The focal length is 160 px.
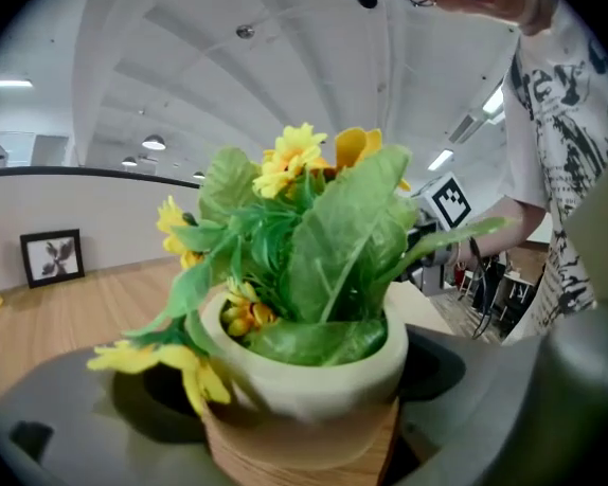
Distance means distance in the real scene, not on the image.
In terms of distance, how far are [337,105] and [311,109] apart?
2.108 ft

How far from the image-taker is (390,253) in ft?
0.274

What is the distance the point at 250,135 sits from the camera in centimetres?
438.7

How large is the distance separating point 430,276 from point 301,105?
4.410 meters

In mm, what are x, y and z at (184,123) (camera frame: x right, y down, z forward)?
(-3249, -3375, 3169)

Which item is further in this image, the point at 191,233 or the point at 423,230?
the point at 423,230

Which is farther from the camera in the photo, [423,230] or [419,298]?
[419,298]

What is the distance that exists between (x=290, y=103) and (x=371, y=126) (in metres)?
2.032

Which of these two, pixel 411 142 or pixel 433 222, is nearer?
pixel 433 222

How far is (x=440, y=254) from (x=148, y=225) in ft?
2.103

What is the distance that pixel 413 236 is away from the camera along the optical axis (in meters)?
0.177

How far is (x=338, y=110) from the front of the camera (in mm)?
3089

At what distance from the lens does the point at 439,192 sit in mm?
156

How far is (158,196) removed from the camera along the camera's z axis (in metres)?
0.359

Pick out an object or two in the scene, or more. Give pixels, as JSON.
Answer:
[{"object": "pale pot", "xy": [308, 376]}]

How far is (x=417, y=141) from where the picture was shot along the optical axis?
3184 mm

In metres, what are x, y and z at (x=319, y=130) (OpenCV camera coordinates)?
(0.466, -3.255, 4.095)

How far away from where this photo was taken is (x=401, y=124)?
2.845 m
